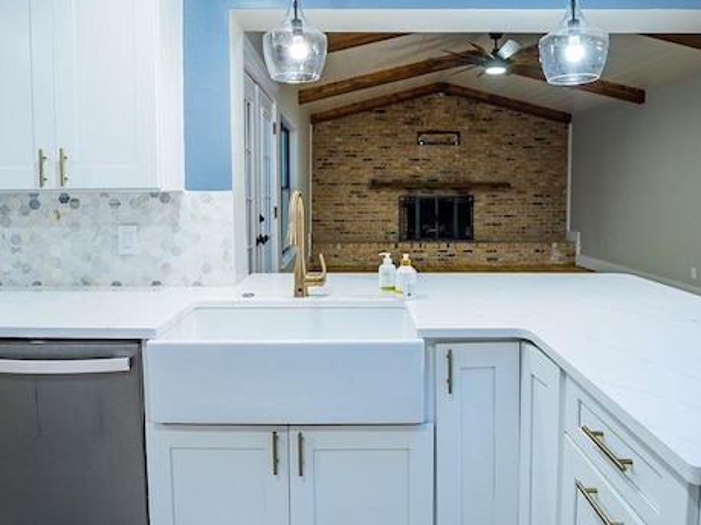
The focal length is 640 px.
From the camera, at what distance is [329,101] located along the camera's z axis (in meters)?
9.63

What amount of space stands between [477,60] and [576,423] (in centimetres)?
583

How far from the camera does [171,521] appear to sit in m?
1.93

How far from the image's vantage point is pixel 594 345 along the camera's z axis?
1547mm

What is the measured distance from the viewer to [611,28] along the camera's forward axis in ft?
8.64

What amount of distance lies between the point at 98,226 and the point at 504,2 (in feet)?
5.96

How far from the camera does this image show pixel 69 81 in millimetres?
2306

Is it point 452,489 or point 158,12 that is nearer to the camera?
point 452,489

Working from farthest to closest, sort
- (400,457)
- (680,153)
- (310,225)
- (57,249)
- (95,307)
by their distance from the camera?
(310,225)
(680,153)
(57,249)
(95,307)
(400,457)

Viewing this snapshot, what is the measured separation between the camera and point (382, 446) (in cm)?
184

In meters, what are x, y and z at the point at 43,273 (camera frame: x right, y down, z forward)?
(-1.20, 0.05, 2.65)

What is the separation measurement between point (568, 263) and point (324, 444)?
9.28 meters

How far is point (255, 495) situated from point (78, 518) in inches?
21.0

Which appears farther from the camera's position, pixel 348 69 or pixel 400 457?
pixel 348 69

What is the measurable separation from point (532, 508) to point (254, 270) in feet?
9.27

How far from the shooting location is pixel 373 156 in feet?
35.1

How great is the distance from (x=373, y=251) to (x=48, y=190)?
8.48 m

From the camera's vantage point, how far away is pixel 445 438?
1840 millimetres

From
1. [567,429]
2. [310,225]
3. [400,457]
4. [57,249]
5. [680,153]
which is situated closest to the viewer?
[567,429]

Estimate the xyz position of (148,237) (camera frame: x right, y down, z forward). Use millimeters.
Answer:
(-788, -99, 2613)

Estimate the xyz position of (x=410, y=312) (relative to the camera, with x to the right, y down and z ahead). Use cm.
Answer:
(19, 16, 205)

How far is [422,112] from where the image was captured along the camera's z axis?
10.6m

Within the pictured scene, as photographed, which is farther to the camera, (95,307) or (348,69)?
(348,69)
